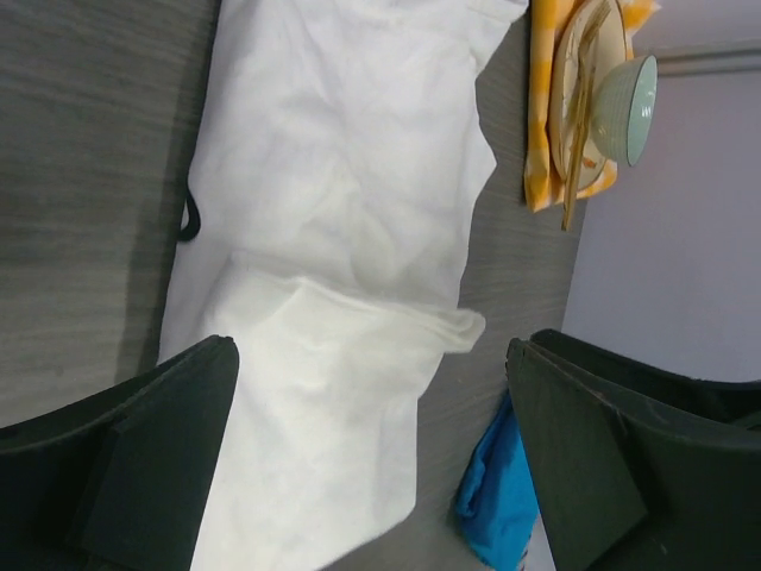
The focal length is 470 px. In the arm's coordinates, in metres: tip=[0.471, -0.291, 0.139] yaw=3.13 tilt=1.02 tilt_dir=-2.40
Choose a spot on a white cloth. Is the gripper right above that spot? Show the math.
White cloth: pixel (341, 167)
Spot straight below the gripper: (220, 298)
Offset right in the picture ~ 0.086 m
Offset up in the picture ~ 0.055 m
Picture right, in the arm's axes = (cos(yaw), sin(yaw)) = (cos(3.13), sin(3.13)) = (-1.000, 0.012)
Picture up, in the arm's axes = (-sin(yaw), cos(yaw)) = (-0.012, -1.000)
Move = offset right * picture right + offset up * picture up = 0.086 * (-1.000, 0.012) + 0.055 * (-0.012, -1.000) = (-0.087, -0.054) m
New position = tip + move = (0.471, -0.291) + (-0.087, -0.054) = (0.384, -0.345) m
Length of the move = sqrt((-0.087)**2 + (-0.054)**2) = 0.102 m
Lined up (within 0.02 m)? 0.102 >= 0.02, so no
